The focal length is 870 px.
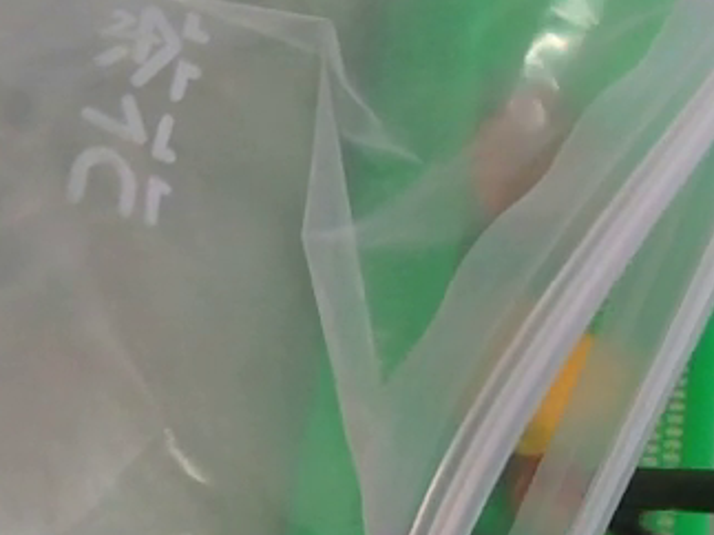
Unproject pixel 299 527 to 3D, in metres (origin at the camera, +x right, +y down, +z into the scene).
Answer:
(-0.026, 0.118, 0.392)

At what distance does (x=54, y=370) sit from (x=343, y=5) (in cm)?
22.7

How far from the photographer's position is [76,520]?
0.317 meters

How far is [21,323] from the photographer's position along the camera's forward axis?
308 millimetres

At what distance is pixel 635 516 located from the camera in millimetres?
211

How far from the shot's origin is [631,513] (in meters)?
0.210

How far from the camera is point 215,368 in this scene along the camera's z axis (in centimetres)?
36.5

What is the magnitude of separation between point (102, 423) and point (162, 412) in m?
0.026

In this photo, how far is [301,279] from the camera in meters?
0.403

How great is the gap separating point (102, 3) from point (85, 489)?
184 millimetres

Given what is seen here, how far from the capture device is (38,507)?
0.308m

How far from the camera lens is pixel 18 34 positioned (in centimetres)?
31.4

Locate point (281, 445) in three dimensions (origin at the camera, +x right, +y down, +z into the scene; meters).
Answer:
(-0.033, 0.080, 0.388)

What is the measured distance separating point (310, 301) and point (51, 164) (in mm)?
135

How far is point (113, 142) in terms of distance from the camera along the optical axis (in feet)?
1.109

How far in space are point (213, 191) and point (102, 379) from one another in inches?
3.61

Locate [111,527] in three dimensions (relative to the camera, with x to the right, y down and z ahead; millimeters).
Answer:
(-92, 98, 327)

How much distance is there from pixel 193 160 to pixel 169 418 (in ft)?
0.348
